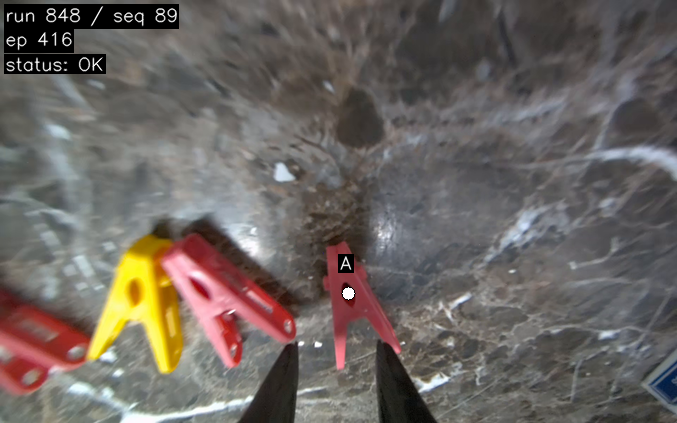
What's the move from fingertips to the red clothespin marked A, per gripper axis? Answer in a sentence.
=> For the tool tip to get to the red clothespin marked A, move it 0.005 m to the right, 0.022 m up and 0.008 m forward.
